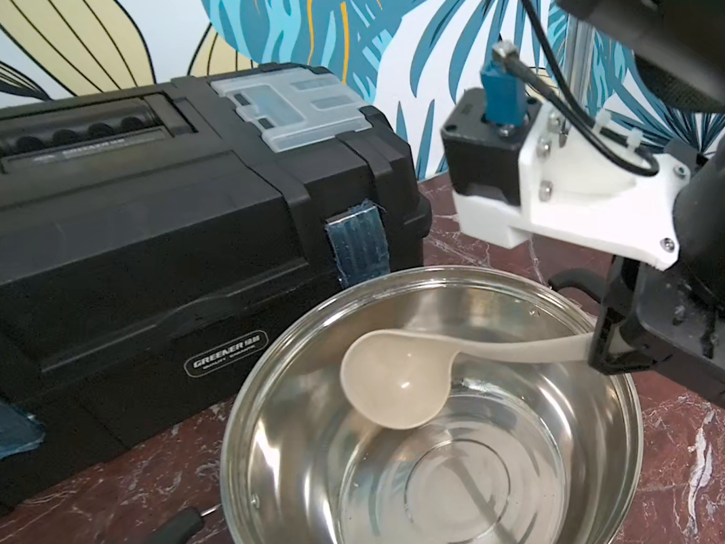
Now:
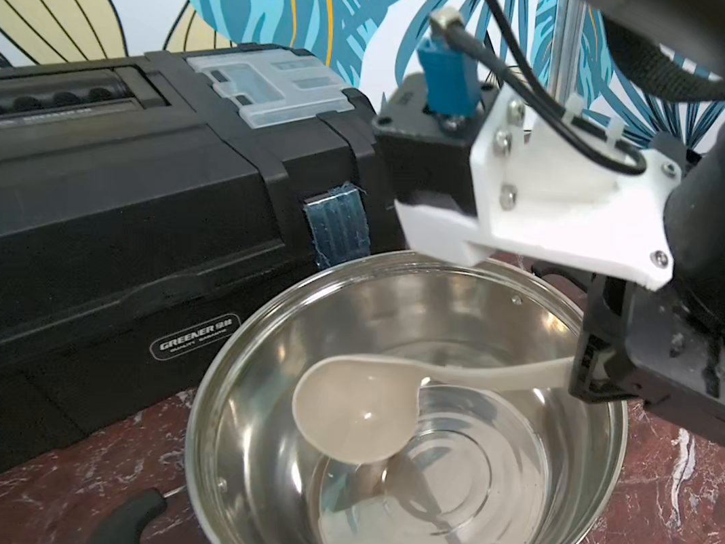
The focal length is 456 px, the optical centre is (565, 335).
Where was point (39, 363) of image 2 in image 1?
[84, 385]
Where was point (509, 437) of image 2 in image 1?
[528, 445]
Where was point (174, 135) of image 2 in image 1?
[202, 163]
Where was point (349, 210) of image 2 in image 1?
[369, 227]
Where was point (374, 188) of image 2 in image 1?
[391, 205]
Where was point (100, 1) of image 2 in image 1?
[127, 28]
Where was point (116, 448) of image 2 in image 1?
[156, 460]
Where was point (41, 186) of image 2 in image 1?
[81, 220]
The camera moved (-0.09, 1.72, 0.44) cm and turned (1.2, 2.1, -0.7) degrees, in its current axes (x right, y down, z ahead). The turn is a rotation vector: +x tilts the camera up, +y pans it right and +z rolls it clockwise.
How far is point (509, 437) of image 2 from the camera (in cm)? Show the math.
Same point in image 1: (528, 445)
Lens distortion: small
Without the rotation = (528, 445) rotated by (-1.2, -2.1, 0.7) degrees = (509, 455)
Disparity in y = 455 - 437 = 18 px
Pixels from centre = 455 - 335 = 120 px
Depth = (focal length · move down - pixels from centre · move ahead) / disparity = (456 · 1.72 - 120 · 0.44) / 18 = (784.32 - 52.8) / 18 = 731.52 / 18 = 40.6 cm
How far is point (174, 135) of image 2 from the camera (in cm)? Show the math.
Same point in image 1: (202, 163)
Lens distortion: small, but non-square pixels can throw off triangulation
Estimated depth ≈ 31.7 cm
